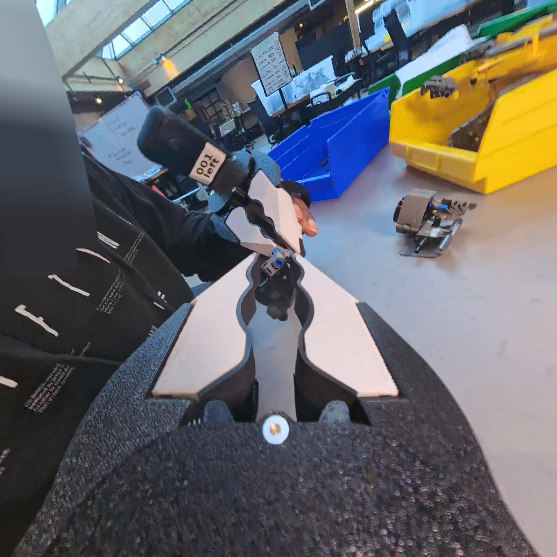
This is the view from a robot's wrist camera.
is the point at column 400, row 253 nearer to camera compared to the point at column 152, row 227
A) Yes
B) No
A
is the point at column 408, row 394 nearer to camera compared to the point at column 85, row 340
A) Yes
B) No
A
is the point at column 130, row 260 nearer to camera compared to the point at column 110, row 33
A) Yes
B) No
A
